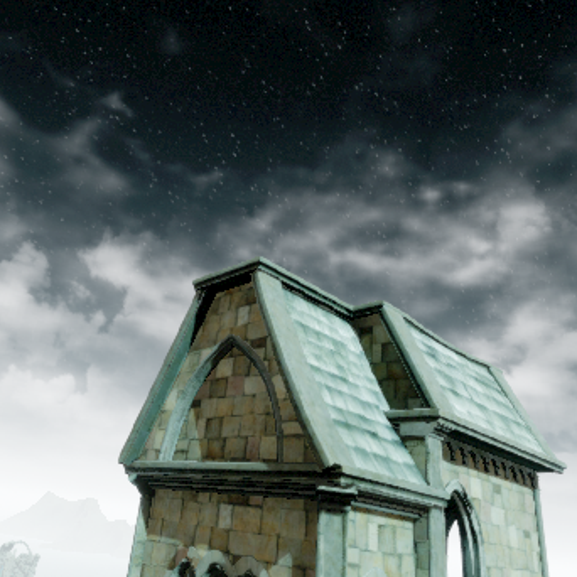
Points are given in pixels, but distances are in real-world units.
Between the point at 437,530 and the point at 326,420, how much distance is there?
353 cm

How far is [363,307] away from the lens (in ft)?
46.6

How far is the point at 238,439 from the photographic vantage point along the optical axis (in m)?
11.7

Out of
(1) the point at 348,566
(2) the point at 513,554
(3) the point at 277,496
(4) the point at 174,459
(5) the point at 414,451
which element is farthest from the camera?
(2) the point at 513,554

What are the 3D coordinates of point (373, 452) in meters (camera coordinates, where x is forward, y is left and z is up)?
(10.75, -1.57, -3.28)

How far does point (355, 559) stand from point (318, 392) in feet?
9.57

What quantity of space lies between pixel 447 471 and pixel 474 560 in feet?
6.95

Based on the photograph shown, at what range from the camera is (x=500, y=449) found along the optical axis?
13.9 metres

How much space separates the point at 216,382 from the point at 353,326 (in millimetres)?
3987

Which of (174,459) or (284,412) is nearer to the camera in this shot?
(284,412)

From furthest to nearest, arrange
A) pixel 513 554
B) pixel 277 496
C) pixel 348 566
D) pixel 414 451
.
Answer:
pixel 513 554
pixel 414 451
pixel 277 496
pixel 348 566

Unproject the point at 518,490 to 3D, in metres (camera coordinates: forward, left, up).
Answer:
(15.42, -6.04, -5.55)

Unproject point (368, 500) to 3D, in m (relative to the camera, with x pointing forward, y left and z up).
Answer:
(10.08, -1.38, -3.93)

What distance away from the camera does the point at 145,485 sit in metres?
13.1

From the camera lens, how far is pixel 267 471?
1031cm

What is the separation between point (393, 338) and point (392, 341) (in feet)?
0.30

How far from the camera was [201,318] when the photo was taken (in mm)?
13564

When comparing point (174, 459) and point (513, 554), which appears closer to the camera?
point (174, 459)

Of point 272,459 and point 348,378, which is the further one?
point 348,378

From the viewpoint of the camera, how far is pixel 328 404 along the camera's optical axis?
10.9 metres

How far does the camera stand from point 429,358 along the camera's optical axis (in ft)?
46.0

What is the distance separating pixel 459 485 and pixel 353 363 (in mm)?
3587

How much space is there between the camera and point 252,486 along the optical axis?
425 inches
